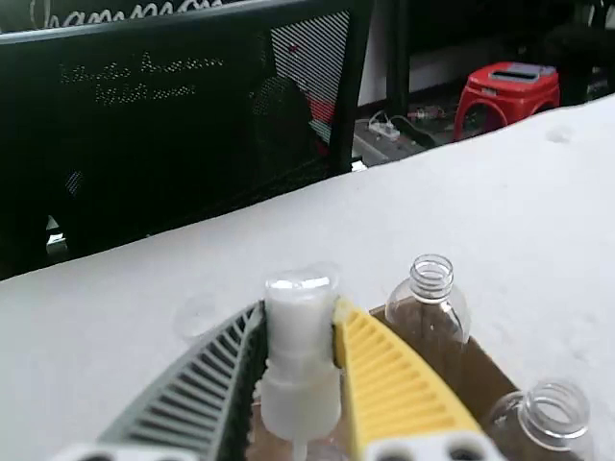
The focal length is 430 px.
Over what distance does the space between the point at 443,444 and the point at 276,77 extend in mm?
503

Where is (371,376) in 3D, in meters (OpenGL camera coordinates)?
(0.014, -0.034, -0.099)

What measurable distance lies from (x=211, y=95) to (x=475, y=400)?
416 mm

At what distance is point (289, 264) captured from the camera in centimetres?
38.7

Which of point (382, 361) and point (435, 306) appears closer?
point (382, 361)

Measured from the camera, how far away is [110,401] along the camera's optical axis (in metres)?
0.290

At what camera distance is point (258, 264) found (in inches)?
15.38

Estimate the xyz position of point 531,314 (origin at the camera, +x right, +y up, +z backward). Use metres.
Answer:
(0.163, -0.062, -0.318)

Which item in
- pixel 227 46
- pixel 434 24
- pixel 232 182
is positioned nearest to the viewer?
pixel 227 46

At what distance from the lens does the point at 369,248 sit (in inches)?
15.57

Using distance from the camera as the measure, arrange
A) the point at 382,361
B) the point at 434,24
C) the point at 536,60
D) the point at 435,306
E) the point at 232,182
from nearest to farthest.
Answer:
the point at 382,361 < the point at 435,306 < the point at 232,182 < the point at 536,60 < the point at 434,24

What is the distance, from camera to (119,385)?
11.80 inches

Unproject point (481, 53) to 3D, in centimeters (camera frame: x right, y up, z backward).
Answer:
(91.5, 93.1, -229.5)

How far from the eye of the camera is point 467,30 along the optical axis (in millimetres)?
2052

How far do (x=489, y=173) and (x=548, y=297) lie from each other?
18.7cm

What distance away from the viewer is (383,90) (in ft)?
7.457

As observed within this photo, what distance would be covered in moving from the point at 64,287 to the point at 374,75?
2.110 metres

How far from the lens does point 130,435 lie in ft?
0.260

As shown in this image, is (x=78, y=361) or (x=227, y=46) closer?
(x=78, y=361)

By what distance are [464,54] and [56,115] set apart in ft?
7.405

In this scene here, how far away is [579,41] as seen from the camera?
1438 millimetres

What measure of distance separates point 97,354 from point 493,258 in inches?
12.76

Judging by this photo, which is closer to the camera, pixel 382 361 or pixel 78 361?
pixel 382 361
